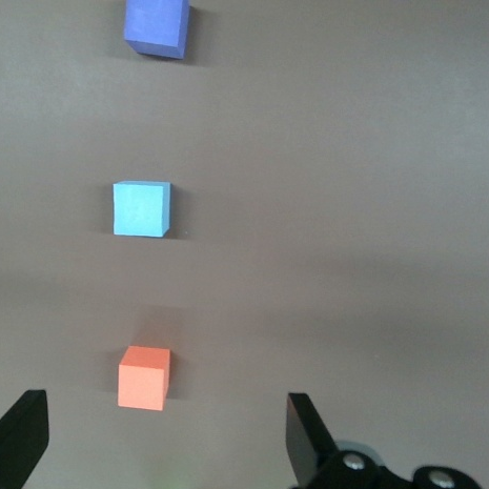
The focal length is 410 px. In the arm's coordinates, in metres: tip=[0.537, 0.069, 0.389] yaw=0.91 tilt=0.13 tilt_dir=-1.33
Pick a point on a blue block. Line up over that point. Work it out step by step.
Blue block: at (157, 23)
Going straight down, the gripper lands at: (211, 234)
Error right in the picture ≈ -0.054 m
Error up in the picture ≈ 0.241 m
Picture right, in the arm's axes = (cos(yaw), sin(yaw)) = (cos(0.91), sin(0.91)) = (0.614, 0.790)
Picture up, in the arm's axes = (-sin(yaw), cos(yaw)) = (-0.790, 0.614)
Move = error right × picture right + error up × picture up = -0.054 × (0.614, 0.790) + 0.241 × (-0.790, 0.614) = (-0.224, 0.105) m
Target = tip + move = (0.537, 0.069) + (-0.224, 0.105) = (0.313, 0.174) m
Distance to move = √((-0.224)² + 0.105²) = 0.247 m
Lined up already (within 0.02 m)? 0.247 ≥ 0.02, so no
